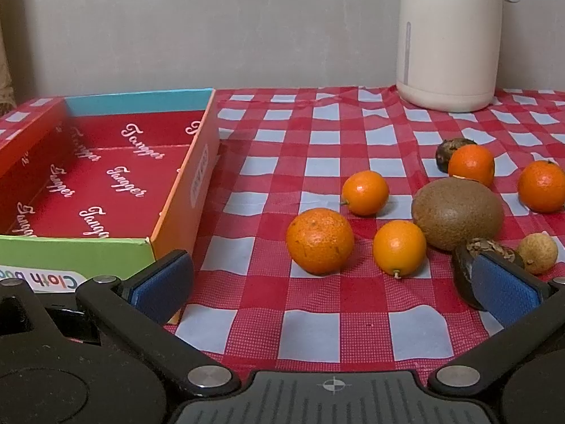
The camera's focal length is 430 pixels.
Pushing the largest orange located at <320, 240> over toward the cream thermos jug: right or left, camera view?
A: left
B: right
B
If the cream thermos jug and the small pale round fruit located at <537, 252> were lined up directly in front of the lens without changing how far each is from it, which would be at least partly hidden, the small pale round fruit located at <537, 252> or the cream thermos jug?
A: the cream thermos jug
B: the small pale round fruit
A
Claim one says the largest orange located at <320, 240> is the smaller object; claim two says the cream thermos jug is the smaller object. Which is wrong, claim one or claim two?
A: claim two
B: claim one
A
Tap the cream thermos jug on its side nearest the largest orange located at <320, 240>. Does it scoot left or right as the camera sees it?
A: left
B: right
B
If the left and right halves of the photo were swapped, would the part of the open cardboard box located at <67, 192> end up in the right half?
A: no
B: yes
B
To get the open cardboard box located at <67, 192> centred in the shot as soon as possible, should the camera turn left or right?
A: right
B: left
B
